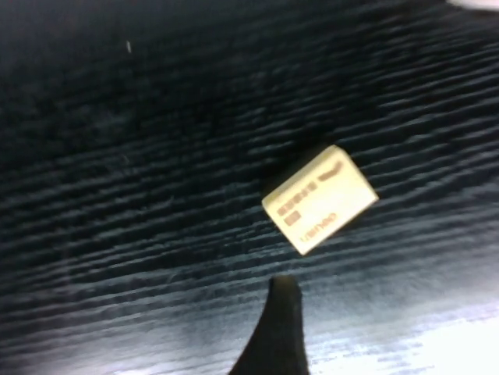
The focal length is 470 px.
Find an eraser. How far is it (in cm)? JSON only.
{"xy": [323, 195], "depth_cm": 16.1}
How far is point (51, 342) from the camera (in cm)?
19.2
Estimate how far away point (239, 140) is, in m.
0.174
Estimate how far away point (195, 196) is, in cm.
17.7
